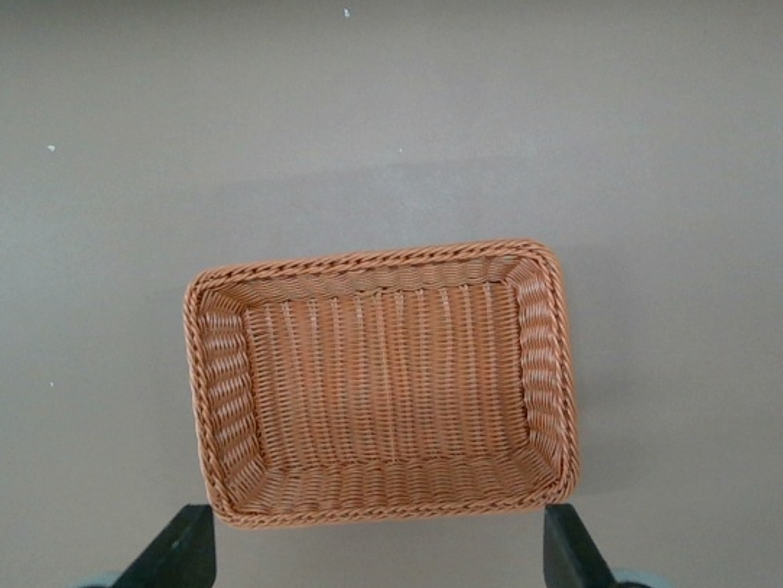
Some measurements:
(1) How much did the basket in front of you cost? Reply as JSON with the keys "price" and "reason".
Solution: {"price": null, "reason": "I can't tell what the basket cost from a photo."}
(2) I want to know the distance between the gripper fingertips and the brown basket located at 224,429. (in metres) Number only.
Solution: 0.394
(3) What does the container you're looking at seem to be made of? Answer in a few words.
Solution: Woven wicker or wicker-like plastic
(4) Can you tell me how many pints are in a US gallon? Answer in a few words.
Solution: Eight pints
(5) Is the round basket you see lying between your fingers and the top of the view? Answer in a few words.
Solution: The basket is rectangular, not round.
